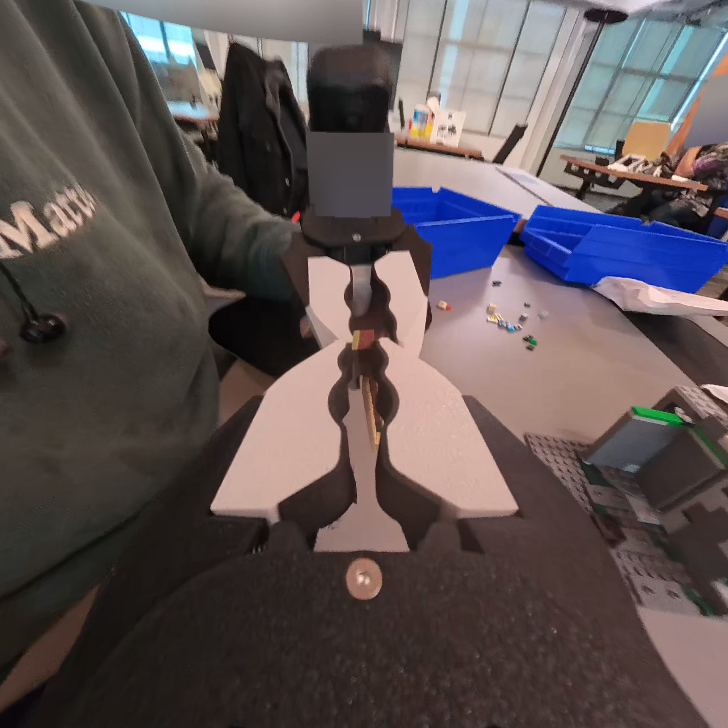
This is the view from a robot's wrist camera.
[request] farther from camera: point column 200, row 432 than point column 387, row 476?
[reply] Yep.
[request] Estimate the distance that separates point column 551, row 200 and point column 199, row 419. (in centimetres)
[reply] Estimated: 121.9 cm.
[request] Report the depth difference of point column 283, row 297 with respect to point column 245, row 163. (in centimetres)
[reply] Just about -75.8 cm.
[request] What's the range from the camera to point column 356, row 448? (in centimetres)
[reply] Estimated at 25.7 cm.
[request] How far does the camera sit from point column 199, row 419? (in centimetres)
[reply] It's roughly 22.5 cm from the lens.
